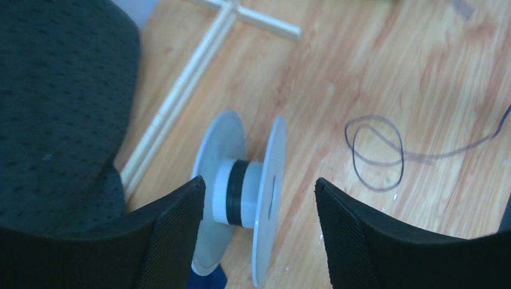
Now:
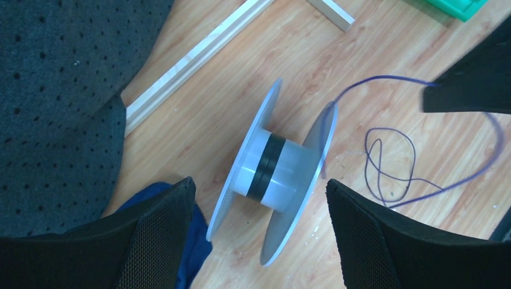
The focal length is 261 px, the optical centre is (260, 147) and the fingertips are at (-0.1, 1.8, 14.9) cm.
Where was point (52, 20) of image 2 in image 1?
[11, 134]
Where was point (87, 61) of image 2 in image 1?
[58, 152]
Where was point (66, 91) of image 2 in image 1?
[44, 183]
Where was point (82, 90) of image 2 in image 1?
[61, 176]
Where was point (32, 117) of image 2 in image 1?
[16, 213]
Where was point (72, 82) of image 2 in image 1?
[48, 173]
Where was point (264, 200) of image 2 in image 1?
[243, 223]
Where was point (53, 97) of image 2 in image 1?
[32, 192]
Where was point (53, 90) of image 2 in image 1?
[30, 186]
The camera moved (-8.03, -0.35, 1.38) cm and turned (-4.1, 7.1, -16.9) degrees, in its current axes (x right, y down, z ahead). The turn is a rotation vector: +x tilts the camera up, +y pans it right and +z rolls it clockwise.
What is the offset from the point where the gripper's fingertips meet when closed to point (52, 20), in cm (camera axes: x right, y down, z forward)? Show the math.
Same point in image 1: (11, 134)
Lens distortion: small
Without the rotation = (11, 134) rotated by (4.1, -7.1, 16.9) degrees = (-44, 23)
Shift in x = -44 - 52 = -96 px
Pixels from centre = -44 - 260 = -304 px
Depth = (focal length · move right - pixels from centre · move ahead) / shift = (261 · (-8.03) - (-304) · 1.38) / (-96) = (-2095.83 - (-419.52)) / (-96) = -1676.31 / (-96) = 17.5 cm
Right of the camera ≈ -14.1 cm
Down from the camera ≈ -8.7 cm
From the fingertips = (right, down, depth) - fingertips = (-14.1, -8.7, 17.5) - (-0.1, 1.8, 14.9) = (-14.0, -10.5, 2.6) cm
Between the fingers? no
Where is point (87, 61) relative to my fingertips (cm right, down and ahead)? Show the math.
Same point in image 1: (58, 152)
Lens distortion: small
Without the rotation = (58, 152) rotated by (4.1, -7.1, 16.9) degrees = (10, 62)
Shift in x = 10 - 87 = -77 px
Pixels from centre = 10 - 260 = -250 px
Depth = (focal length · move right - pixels from centre · move ahead) / shift = (261 · (-8.03) - (-250) · 1.38) / (-77) = (-2095.83 - (-345)) / (-77) = -1750.83 / (-77) = 22.7 cm
Right of the camera ≈ -15.3 cm
Down from the camera ≈ -7.5 cm
From the fingertips = (right, down, depth) - fingertips = (-15.3, -7.5, 22.7) - (-0.1, 1.8, 14.9) = (-15.2, -9.3, 7.8) cm
Between the fingers? no
